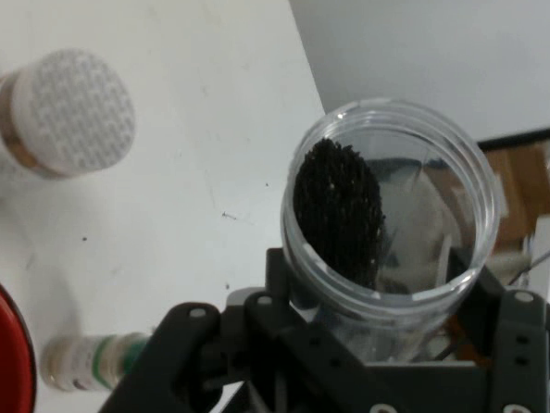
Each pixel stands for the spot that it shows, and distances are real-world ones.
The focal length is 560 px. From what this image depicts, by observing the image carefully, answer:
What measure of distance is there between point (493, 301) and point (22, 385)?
0.849ft

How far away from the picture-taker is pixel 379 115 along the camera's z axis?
185mm

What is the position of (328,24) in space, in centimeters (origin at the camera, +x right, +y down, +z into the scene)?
(9.0, -30.8, 95.2)

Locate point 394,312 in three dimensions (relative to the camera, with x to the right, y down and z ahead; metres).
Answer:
(0.033, 0.030, 0.155)

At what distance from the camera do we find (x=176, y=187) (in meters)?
0.504

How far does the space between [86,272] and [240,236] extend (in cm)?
18.3

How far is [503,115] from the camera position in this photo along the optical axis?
3.141 ft

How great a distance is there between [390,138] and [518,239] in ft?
3.708

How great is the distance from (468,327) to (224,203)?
40.4 cm

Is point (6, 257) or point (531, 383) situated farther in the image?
point (6, 257)

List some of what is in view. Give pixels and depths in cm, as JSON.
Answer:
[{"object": "white perforated lid", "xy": [74, 111], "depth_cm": 28.6}]

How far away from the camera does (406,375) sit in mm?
115

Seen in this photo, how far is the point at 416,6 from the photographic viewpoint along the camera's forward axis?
880 millimetres

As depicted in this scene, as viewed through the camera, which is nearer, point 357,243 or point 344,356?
point 344,356

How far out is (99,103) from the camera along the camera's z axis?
0.300 meters

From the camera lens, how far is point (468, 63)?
0.915 m

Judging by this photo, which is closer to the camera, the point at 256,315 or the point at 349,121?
the point at 256,315

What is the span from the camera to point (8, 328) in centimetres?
30.7
